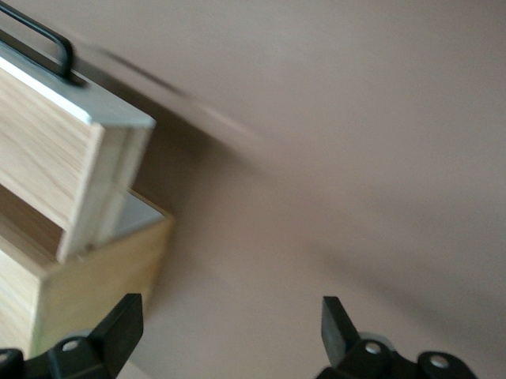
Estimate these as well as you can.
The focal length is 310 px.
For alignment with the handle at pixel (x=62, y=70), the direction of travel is left.
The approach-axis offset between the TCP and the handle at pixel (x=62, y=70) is 7.2 in.
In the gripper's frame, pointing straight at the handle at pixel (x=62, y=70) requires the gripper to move up.
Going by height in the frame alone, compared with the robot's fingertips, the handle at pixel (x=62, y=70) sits higher.
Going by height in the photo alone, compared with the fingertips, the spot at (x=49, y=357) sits lower.
